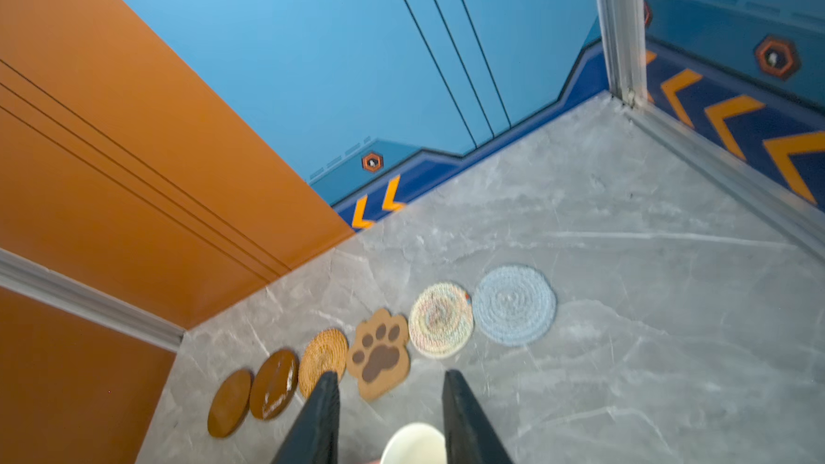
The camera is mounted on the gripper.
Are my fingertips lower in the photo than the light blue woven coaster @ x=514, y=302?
Yes.
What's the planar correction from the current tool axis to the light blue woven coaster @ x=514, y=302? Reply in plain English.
The gripper should go 159 mm to the right and 204 mm down.
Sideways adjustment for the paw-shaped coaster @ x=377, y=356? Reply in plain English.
Best guess: 25 mm to the left.
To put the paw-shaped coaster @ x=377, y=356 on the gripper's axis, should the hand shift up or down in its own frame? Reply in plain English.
To aim directly at the paw-shaped coaster @ x=377, y=356, the end effector must shift, in its own frame, down.
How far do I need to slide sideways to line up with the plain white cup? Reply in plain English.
Best guess: 20 mm to the right.
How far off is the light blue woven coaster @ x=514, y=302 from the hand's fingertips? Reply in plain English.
Close to 363 mm.
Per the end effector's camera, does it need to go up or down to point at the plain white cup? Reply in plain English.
That's a move down.
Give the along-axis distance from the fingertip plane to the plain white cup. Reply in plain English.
Roughly 106 mm ahead of the tips.
